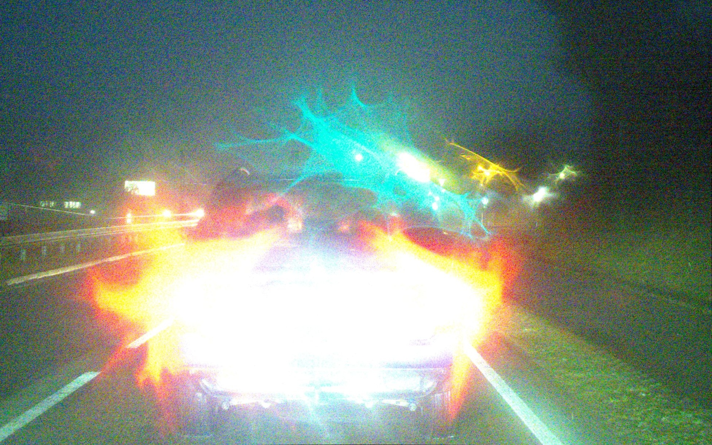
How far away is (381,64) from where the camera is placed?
7.18m

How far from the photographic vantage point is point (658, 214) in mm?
34453

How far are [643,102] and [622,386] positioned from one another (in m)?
26.6

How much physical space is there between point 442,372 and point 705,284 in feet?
55.9

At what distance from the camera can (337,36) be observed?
23.2 ft

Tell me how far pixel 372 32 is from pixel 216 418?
2392 mm

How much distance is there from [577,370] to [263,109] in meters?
4.77

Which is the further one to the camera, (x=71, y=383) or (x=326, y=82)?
(x=71, y=383)

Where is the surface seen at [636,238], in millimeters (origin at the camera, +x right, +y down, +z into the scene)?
(7485, 539, 33652)

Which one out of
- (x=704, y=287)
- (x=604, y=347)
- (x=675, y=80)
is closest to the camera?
(x=604, y=347)

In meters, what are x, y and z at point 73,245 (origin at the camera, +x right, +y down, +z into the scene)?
(-6.90, 0.68, 31.31)

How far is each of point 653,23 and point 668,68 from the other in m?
1.26

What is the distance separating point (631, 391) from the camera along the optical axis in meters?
9.81

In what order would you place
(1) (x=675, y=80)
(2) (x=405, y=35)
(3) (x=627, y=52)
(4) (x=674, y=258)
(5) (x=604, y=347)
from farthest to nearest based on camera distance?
(3) (x=627, y=52) → (1) (x=675, y=80) → (4) (x=674, y=258) → (5) (x=604, y=347) → (2) (x=405, y=35)

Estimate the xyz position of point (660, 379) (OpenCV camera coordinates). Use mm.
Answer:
(2384, 1248, 9864)

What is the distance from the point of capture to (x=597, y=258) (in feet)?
110

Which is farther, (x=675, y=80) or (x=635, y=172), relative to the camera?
(x=635, y=172)

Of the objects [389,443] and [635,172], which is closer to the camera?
[389,443]

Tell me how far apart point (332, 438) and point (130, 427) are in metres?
1.25

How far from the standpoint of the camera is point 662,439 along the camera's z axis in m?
7.78

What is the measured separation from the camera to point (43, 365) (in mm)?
11960

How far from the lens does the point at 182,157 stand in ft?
23.9

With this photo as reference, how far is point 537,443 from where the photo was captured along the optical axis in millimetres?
8201
